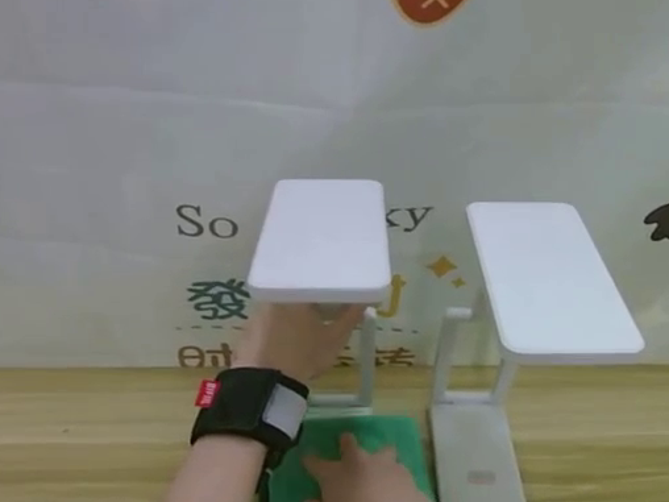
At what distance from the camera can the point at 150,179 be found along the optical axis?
55.0cm

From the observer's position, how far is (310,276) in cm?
34.5

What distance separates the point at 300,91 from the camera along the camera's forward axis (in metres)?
0.496

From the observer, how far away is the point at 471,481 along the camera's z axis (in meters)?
0.567

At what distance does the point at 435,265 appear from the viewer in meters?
0.615

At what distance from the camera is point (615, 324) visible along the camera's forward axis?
0.339m

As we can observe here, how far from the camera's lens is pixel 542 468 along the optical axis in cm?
59.5

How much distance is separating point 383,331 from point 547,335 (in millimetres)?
351

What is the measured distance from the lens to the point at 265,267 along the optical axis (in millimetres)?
353

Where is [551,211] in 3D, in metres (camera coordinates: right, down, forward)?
(0.135, -0.027, 0.422)

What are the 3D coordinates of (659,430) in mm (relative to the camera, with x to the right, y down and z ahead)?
(313, 192, 632)

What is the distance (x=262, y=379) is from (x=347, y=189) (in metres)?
0.143

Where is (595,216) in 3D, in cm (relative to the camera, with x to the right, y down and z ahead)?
(22.0, -3.2, 57.0)

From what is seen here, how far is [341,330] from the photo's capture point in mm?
509

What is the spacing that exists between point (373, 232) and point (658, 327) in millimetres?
438

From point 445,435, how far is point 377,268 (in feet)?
1.066
